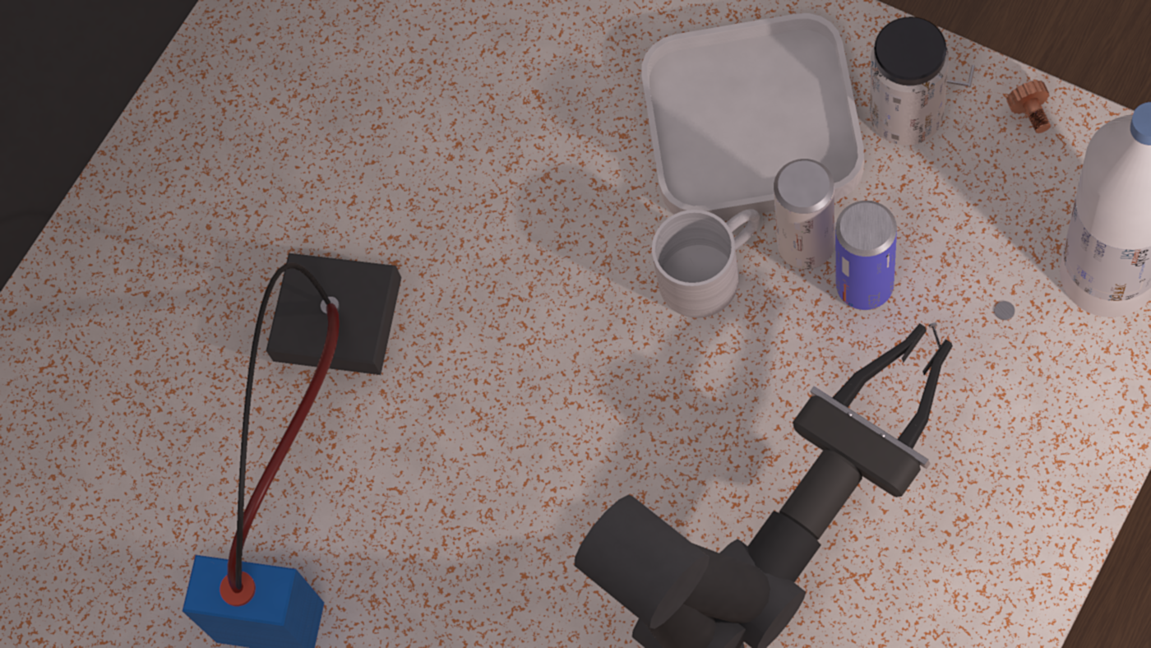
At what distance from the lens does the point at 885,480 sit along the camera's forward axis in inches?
74.30

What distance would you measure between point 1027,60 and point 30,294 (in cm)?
134.9

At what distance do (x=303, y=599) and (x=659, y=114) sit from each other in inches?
22.84

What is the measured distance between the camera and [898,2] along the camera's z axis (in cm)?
294.5

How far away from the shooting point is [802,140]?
2.144m

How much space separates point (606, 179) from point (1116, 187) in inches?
20.56

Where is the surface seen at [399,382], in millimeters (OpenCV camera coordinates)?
(-163, 55, 2102)

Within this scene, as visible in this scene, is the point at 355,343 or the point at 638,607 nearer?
the point at 638,607

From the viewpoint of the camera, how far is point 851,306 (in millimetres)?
2074

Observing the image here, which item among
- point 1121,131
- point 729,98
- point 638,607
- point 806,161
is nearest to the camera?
point 638,607

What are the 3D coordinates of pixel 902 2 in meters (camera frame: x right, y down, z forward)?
(0.424, -0.417, 2.944)

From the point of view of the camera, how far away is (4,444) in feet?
6.966

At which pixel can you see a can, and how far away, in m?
(805, 213), 1.978 m

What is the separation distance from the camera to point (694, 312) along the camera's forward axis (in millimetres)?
2080

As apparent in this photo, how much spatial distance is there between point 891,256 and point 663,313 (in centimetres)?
23.2

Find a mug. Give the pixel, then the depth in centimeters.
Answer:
(700,260), 211.0 centimeters

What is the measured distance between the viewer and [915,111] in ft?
6.767

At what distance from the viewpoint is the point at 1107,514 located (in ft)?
6.507

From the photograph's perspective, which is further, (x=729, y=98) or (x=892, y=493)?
(x=729, y=98)
